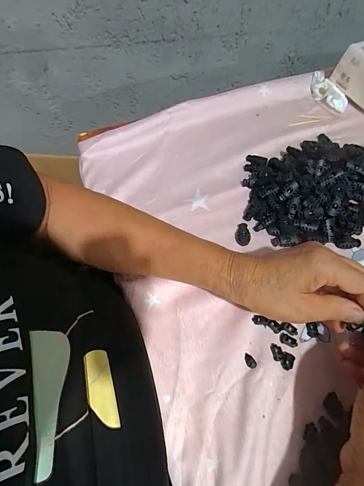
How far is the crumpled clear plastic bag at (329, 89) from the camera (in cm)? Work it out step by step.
Opposite edges: (312, 75), (343, 111)
True size ≈ 8.3 cm
Apparent size = √((343 - 312)² + (111 - 75)²) = 48 px
Focal length ≈ 290 px
Depth = focal length · true size / apparent size = 290 · 8.3 / 48 = 50.1 cm
